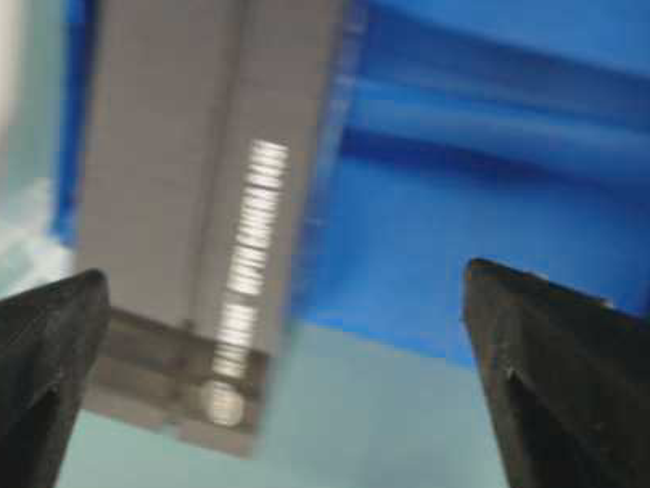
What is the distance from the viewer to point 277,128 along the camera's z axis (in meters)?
0.25

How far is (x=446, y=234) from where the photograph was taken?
0.34m

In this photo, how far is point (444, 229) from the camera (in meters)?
0.34

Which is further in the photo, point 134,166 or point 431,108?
point 431,108

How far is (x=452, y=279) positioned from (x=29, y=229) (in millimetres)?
142

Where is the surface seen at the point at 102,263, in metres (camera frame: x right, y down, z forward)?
(-0.057, 0.005, 0.266)

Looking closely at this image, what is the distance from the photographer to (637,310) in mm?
340

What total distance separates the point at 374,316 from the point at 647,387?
25.3cm

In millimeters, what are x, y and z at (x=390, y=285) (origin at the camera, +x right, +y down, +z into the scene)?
(22, 14, 349)

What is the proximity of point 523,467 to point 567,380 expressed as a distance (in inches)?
0.77

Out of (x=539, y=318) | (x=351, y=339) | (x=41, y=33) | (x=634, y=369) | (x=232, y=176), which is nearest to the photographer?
(x=634, y=369)

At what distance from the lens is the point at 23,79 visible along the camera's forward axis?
1.017 ft

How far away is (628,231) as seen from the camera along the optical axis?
1.092 feet

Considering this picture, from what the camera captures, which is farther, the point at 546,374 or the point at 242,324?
the point at 242,324

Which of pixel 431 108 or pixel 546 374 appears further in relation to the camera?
pixel 431 108

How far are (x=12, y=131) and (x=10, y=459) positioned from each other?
203mm

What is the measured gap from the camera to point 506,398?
0.470 feet

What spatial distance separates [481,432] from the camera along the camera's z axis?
1.224ft

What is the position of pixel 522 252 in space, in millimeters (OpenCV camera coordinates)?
(64, 3, 341)

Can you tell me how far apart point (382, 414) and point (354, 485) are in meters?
0.03

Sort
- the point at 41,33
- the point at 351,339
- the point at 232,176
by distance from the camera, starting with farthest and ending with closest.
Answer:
the point at 351,339 > the point at 41,33 > the point at 232,176

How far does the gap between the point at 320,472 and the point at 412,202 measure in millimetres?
114

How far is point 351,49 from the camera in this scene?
280 mm
